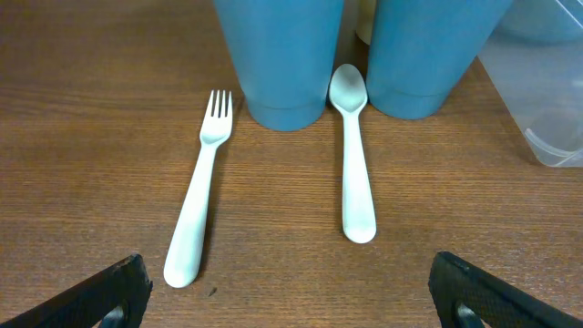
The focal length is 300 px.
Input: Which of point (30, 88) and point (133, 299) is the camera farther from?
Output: Point (30, 88)
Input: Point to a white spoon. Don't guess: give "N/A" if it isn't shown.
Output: (354, 156)
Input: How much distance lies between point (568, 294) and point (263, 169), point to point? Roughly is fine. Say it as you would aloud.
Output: Two hundred eleven millimetres
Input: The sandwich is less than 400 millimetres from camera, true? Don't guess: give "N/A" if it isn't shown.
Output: N/A
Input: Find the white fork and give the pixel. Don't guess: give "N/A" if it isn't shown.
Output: (201, 200)
